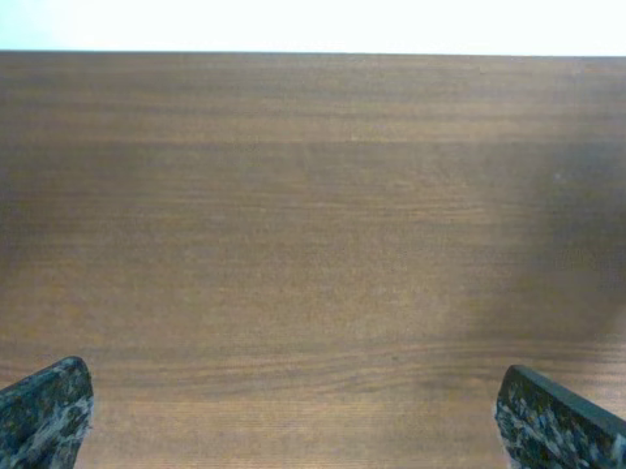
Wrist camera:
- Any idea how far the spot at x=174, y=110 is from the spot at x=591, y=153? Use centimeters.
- 50.1 cm
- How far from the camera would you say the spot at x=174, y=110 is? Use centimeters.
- 50.7 cm
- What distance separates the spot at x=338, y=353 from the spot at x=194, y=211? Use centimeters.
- 20.8 cm
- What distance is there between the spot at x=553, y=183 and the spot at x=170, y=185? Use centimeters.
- 43.0 cm
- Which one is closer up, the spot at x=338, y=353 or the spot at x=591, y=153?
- the spot at x=338, y=353
